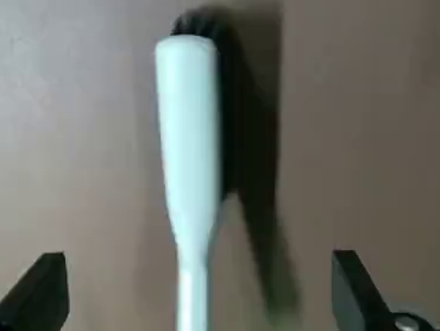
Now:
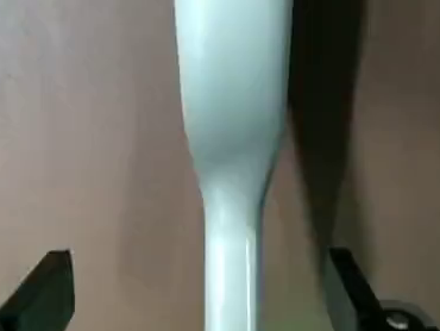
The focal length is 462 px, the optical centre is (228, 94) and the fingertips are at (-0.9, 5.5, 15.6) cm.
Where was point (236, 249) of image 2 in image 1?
[195, 280]
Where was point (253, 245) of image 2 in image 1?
[205, 278]
